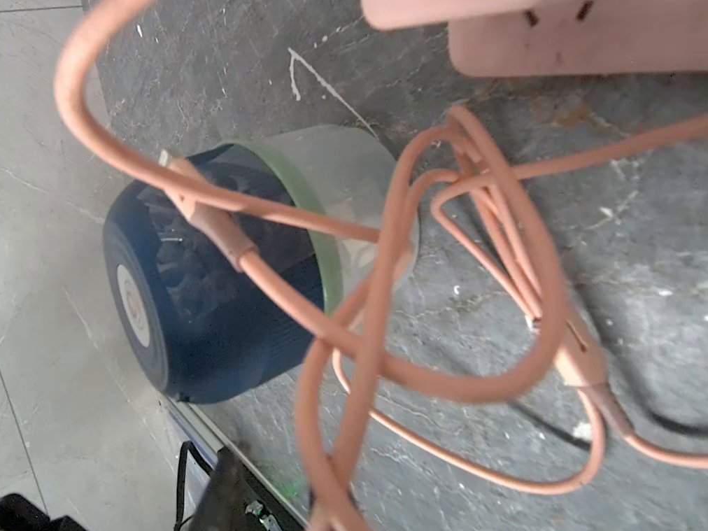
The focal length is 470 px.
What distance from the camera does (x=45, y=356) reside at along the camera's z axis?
21.80 inches

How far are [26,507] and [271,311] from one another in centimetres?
10.3

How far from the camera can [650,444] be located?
0.560 feet

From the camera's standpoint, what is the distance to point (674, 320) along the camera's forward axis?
0.15m

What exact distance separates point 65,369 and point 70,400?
4.1 cm

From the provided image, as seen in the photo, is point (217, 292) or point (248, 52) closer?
point (217, 292)

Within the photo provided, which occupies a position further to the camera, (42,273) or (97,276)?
(97,276)

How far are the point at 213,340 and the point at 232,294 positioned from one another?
1.5 centimetres

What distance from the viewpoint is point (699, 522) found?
0.560ft

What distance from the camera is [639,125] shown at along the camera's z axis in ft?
0.46

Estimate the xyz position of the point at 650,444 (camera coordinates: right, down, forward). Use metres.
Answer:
(0.091, 0.051, 0.171)

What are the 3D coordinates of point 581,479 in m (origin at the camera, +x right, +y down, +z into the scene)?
(0.078, 0.069, 0.190)

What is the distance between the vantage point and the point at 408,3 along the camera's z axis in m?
0.09

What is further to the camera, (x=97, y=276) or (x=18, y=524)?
(x=97, y=276)

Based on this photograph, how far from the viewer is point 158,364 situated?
0.512 feet

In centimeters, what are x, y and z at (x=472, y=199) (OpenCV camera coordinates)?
(4.1, -2.3, 17.7)

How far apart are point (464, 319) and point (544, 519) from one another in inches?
3.14

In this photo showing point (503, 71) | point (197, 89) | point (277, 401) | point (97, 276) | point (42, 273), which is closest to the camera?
point (503, 71)

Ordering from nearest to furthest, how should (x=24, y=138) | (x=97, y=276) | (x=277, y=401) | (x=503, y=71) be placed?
(x=503, y=71) < (x=277, y=401) < (x=24, y=138) < (x=97, y=276)

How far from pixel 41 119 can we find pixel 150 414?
0.41 m

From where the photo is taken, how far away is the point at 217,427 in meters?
0.51

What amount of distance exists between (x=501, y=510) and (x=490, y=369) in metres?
0.07

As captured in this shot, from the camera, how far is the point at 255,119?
0.879 ft
